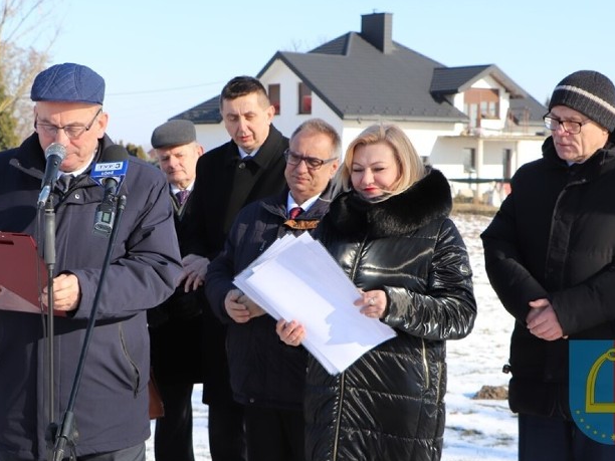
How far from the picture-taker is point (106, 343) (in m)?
3.30

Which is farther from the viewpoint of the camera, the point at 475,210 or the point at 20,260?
the point at 475,210

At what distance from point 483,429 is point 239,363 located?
8.95 feet

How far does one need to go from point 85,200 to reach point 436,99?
43.7m

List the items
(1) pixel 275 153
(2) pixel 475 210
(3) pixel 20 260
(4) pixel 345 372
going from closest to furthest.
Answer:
(3) pixel 20 260 < (4) pixel 345 372 < (1) pixel 275 153 < (2) pixel 475 210

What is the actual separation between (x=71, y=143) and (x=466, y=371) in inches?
219

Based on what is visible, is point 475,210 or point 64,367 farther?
point 475,210

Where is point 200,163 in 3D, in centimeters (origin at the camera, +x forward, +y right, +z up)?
(505, -61, 39)

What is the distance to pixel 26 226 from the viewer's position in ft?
10.9

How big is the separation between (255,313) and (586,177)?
4.98ft

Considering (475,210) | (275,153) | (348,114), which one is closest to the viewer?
(275,153)

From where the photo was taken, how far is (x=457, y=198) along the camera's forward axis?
3960 cm

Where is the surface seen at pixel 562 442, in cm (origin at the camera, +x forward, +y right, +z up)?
(375, 107, -89)

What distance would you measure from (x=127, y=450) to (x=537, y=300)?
1.75 m

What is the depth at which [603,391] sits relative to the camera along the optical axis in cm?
372

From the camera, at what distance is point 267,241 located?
4.07 metres

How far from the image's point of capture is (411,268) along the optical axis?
3.54 m

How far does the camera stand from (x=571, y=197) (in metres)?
3.76

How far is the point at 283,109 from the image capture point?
43.2m

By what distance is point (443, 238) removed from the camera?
11.8ft

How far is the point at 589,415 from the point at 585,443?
116mm

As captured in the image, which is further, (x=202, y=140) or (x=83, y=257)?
(x=202, y=140)

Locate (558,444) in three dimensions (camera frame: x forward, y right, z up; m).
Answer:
(3.75, 1.05, -0.90)
